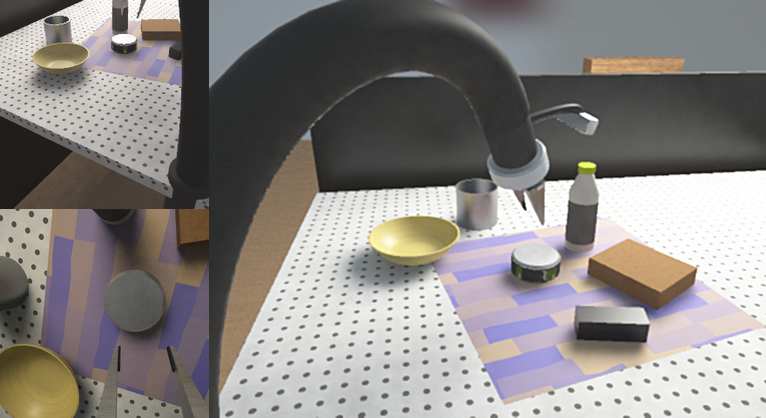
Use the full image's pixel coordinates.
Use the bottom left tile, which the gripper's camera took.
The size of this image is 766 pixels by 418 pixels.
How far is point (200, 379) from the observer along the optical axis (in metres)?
0.254

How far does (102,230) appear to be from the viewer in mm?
244

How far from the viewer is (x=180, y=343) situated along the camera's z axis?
0.250 meters

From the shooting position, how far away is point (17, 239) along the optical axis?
28.6 centimetres

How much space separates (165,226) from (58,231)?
0.157m

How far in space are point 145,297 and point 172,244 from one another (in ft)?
0.276

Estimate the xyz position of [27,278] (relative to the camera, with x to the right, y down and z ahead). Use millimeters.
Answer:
(-128, -60, 297)

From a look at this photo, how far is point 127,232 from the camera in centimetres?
23.5

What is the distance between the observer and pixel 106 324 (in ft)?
0.908

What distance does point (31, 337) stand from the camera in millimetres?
325

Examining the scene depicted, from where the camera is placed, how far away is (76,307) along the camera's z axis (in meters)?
0.285

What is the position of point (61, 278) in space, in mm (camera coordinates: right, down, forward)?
(-67, -57, 280)

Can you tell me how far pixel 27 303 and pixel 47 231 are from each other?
0.124 m
